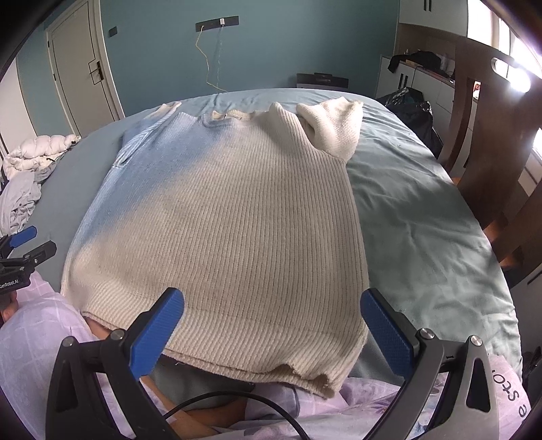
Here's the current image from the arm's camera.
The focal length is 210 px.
How much farther from the camera is point 347,79 than point 283,238?
(A) 75.7 inches
(B) 44.8 inches
B
I'm trying to tell which is farther from the camera, point 236,234 or point 375,170.
(A) point 375,170
(B) point 236,234
A
Quick one: depth of point 153,269?
(A) 5.0 inches
(B) 13.3 inches
(C) 8.2 inches
(D) 21.5 inches
C
Give an estimate of the distance between point 283,238 and point 236,234.
(A) 1.1 inches
(B) 0.5 inches
(C) 4.2 inches
(D) 2.1 inches
D
How far is point 249,229 from me, looking through this camera?
(A) 9.7 inches
(B) 19.6 inches
A
Compute the depth of point 288,248 in camera coordinates.
(A) 9.1 inches
(B) 13.8 inches
A
